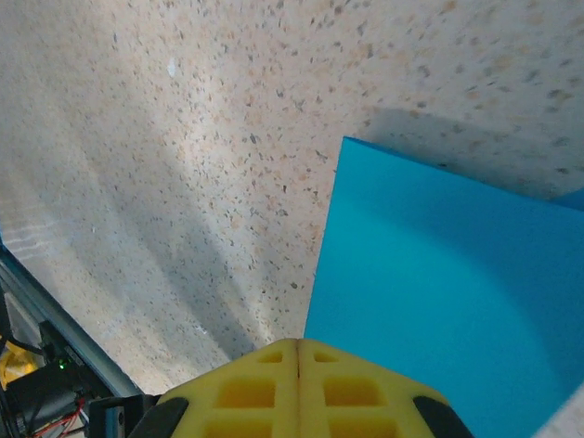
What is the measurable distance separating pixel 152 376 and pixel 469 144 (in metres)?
0.312

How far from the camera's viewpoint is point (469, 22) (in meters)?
0.110

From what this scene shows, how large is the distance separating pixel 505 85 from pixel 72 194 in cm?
35.4

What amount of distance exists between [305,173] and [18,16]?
344 millimetres

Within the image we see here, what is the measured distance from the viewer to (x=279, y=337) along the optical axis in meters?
0.197

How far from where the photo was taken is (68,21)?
0.270 m

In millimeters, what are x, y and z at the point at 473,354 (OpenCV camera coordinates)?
(58, 44, 116)

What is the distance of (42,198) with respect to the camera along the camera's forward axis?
1.305ft

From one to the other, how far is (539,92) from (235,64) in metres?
0.127

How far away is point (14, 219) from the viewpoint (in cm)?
49.0

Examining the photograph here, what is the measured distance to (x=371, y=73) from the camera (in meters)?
0.132

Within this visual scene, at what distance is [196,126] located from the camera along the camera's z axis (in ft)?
0.663

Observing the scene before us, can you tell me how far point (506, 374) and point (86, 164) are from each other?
321mm

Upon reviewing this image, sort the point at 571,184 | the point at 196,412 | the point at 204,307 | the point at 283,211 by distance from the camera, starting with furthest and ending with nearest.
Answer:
the point at 204,307 → the point at 283,211 → the point at 571,184 → the point at 196,412

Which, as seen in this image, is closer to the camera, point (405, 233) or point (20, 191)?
point (405, 233)

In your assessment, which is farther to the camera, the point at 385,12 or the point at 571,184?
the point at 385,12

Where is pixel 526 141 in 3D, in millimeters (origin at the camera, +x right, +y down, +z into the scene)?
(70, -23, 107)

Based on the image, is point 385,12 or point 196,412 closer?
point 196,412

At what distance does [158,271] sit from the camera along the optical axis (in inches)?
10.49

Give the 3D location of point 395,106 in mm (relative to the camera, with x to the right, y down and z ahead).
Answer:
(37, -40, 129)

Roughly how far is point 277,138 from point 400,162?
0.068 metres

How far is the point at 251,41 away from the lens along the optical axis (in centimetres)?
16.4

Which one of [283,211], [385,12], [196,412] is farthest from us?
[283,211]
